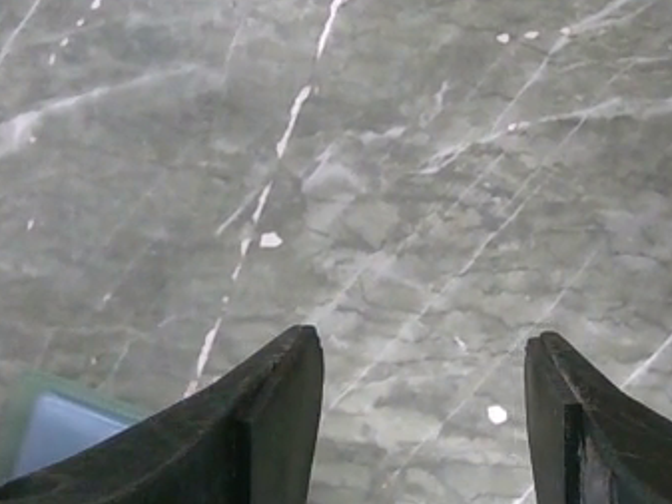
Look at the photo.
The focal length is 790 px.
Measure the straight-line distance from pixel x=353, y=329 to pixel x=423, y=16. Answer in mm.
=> Roughly 127 millimeters.
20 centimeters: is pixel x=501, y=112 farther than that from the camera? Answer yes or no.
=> yes
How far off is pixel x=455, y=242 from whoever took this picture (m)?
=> Depth: 0.300 meters.
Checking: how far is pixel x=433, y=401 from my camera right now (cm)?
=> Its depth is about 29.8 centimeters.
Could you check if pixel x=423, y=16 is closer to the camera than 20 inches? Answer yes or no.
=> yes
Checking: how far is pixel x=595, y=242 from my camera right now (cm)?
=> Around 28.5 centimeters.
